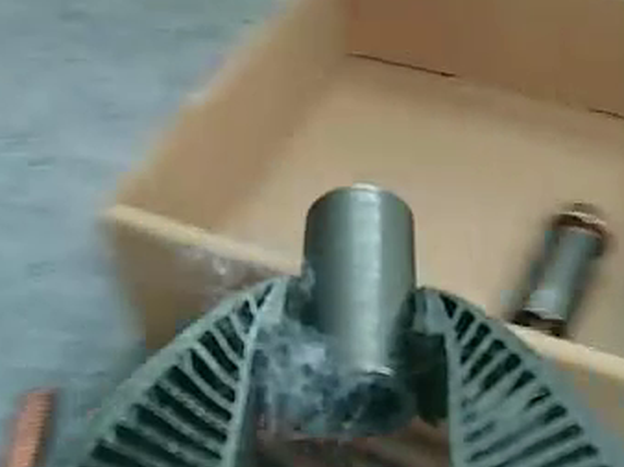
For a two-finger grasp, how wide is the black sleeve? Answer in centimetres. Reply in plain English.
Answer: The black sleeve measures 1.4 cm across.
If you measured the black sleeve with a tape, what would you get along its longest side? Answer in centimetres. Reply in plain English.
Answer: At its longest, the black sleeve measures roughly 3.6 cm.
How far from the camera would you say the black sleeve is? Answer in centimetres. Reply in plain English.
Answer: As far as I can tell, the black sleeve is 12.1 cm from the camera.
